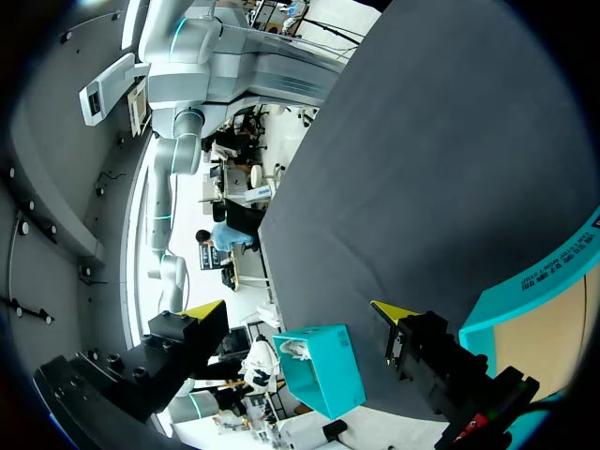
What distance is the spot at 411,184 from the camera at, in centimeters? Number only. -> 34.0
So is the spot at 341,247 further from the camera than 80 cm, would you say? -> nope
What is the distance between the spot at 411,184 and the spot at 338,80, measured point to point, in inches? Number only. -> 16.1
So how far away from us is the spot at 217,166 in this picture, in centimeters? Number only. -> 378.7
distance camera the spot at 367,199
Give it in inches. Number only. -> 17.7
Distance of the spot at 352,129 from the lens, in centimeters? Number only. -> 46.6
